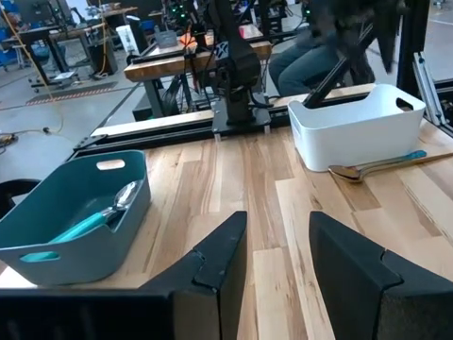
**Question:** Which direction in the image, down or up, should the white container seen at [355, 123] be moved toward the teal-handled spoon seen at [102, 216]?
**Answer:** down

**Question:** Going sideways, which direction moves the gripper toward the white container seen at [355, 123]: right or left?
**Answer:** right

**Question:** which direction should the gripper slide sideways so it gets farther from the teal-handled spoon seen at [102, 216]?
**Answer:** right

